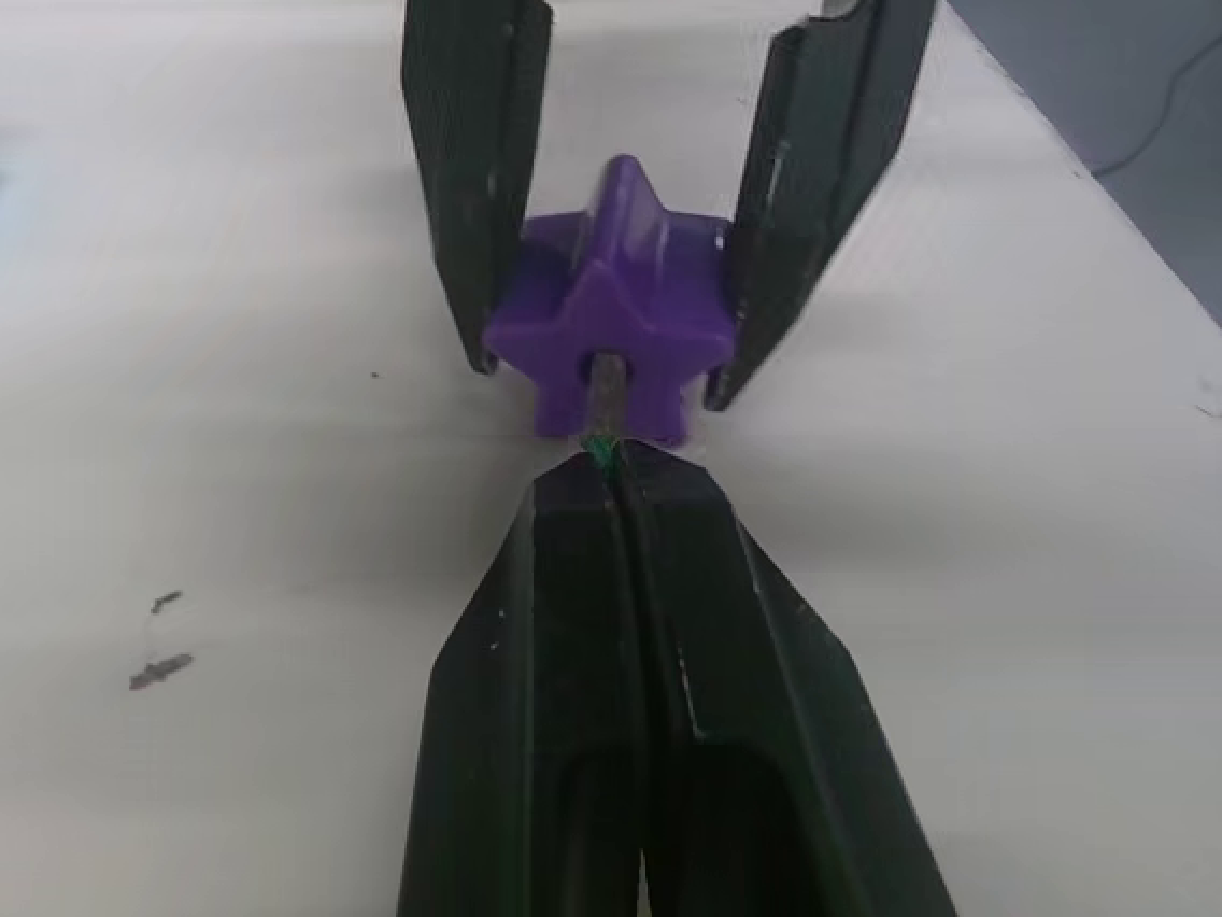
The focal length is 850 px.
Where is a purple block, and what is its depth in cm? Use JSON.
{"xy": [616, 276], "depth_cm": 10.3}
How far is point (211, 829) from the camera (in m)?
0.090
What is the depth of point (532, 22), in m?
0.103
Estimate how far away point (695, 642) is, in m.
0.062
